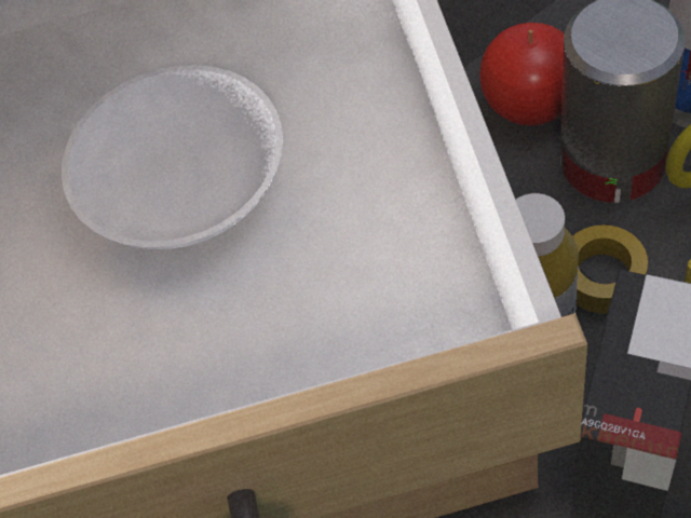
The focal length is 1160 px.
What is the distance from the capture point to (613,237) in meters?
0.687

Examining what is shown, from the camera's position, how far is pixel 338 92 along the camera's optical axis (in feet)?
1.807

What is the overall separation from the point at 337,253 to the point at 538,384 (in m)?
0.139

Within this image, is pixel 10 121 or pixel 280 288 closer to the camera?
pixel 280 288

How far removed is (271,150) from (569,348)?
19.1 cm

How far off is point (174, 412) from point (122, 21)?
0.735 ft

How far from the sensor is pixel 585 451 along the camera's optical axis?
0.486 meters

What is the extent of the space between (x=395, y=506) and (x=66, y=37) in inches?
11.54

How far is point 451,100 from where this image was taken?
46.1 cm

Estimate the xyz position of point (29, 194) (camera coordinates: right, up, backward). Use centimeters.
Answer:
(-14.6, 3.0, -54.5)

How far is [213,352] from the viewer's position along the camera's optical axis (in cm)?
48.7

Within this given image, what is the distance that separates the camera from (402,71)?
1.811ft

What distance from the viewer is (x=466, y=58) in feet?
2.627

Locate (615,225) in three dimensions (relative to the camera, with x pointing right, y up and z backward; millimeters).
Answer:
(168, 21, -714)

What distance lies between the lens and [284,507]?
428mm
